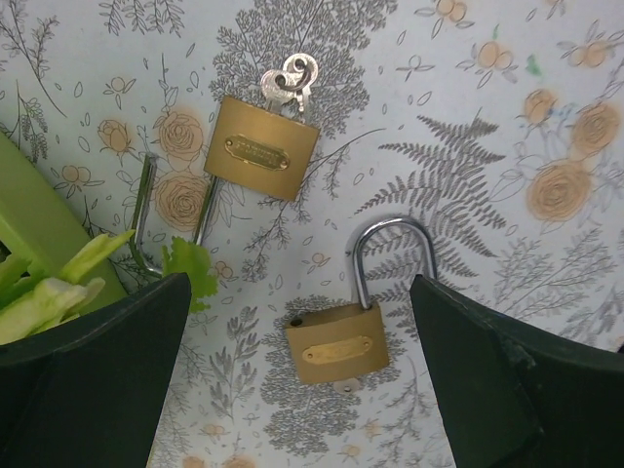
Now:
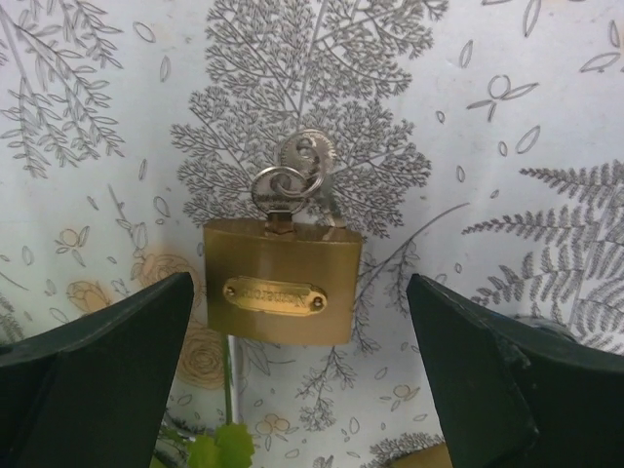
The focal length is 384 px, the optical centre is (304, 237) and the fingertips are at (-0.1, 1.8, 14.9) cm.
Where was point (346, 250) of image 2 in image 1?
[310, 133]
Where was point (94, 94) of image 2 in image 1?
out of view
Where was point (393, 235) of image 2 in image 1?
[337, 138]
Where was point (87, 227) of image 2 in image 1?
[134, 80]
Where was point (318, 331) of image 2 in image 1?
[278, 185]
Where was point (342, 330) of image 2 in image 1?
[292, 189]
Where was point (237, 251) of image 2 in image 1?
[243, 116]
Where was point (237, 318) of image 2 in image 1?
[227, 163]
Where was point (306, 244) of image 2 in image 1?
[288, 122]
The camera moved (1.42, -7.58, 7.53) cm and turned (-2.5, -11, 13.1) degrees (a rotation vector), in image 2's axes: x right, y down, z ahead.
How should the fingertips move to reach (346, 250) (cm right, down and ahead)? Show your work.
Same point in image 1: (310, 133)
Lens distortion: small
Without the rotation = (310, 133) rotated by (2.5, 11, -13.1) degrees = (358, 106)
Parallax in y = 106 - 250 = -144 px
Pixels from centre = 106 - 237 = -131 px
Depth = (focal length * move down - pixels from centre * move ahead) / parallax = (384 * (-7.58) - (-131) * 7.53) / (-144) = (-2910.72 - (-986.43)) / (-144) = -1924.29 / (-144) = 13.4 cm
Right of the camera = (x - centre x) * depth / focal length = (346 - 304) * 13.4 / 384 = 1.5 cm
Down from the camera = (y - centre y) * depth / focal length = (250 - 237) * 13.4 / 384 = 0.5 cm
From the fingertips = (right, down, depth) - fingertips = (1.5, 0.5, 13.4) - (-0.1, 1.8, 14.9) = (1.6, -1.3, -1.5) cm
Between the fingers? no
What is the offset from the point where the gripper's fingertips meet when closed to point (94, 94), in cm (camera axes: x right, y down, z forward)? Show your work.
Same point in image 1: out of view, so can't triangulate
Depth by eye ≈ 13.1 cm
Right of the camera ≈ -7.3 cm
Down from the camera ≈ -5.0 cm
From the fingertips = (right, down, depth) - fingertips = (-7.3, -5.0, 13.1) - (-0.1, 1.8, 14.9) = (-7.2, -6.8, -1.8) cm
Between the fingers? no
